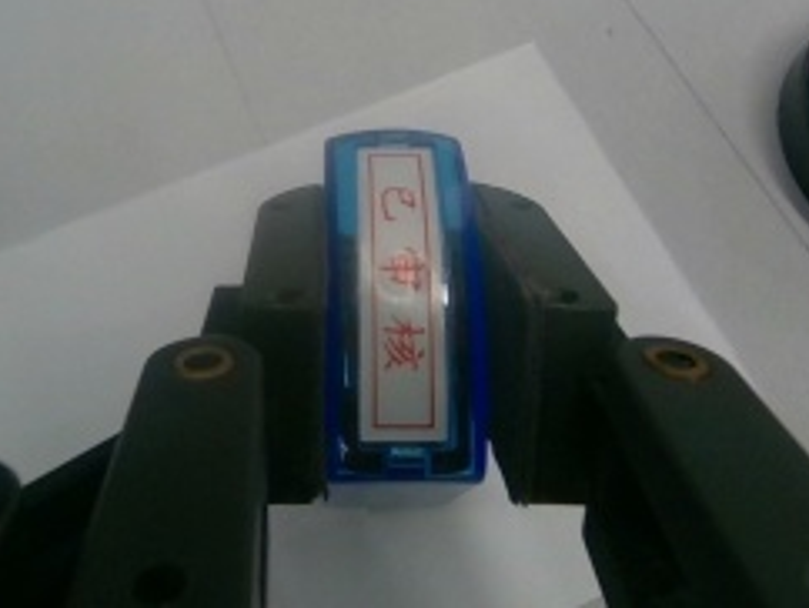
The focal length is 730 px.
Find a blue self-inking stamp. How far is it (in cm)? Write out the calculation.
Pixel: (406, 355)
Opposite edges: (404, 131), (408, 482)
Size in the image = √((408 - 404)² + (482 - 131)²) = 351 px
Actual size ≈ 4.2 cm
Distance = focal length · actual size / size in the image = 730 · 4.2 / 351 = 8.7 cm
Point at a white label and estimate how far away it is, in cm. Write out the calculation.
Pixel: (402, 242)
Opposite edges: (402, 148), (402, 439)
Size in the image = 439 - 148 = 291 px
Actual size ≈ 3.4 cm
Distance = focal length · actual size / size in the image = 730 · 3.4 / 291 = 8.5 cm
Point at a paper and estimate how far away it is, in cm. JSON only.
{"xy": [41, 322], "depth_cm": 15.1}
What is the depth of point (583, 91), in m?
0.161
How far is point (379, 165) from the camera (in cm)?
8.8
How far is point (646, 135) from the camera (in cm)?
15.6
